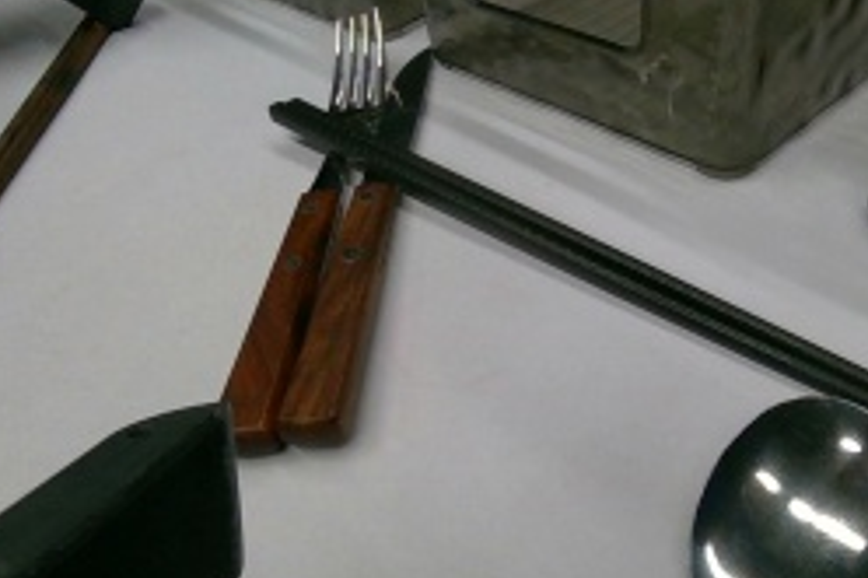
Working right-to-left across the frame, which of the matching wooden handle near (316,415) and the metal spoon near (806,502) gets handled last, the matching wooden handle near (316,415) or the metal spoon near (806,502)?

the matching wooden handle

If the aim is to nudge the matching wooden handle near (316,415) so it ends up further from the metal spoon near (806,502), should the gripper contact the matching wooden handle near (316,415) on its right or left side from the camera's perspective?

right

